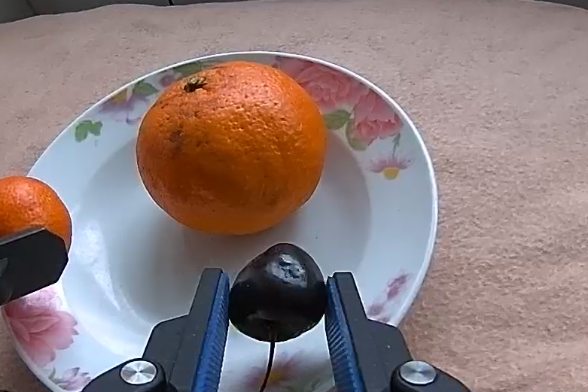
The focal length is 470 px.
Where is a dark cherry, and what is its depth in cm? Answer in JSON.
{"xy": [278, 295], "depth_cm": 11.0}
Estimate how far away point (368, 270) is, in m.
0.152
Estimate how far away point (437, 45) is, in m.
0.257
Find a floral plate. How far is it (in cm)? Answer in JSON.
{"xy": [132, 271], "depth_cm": 18.7}
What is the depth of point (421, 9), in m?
0.286
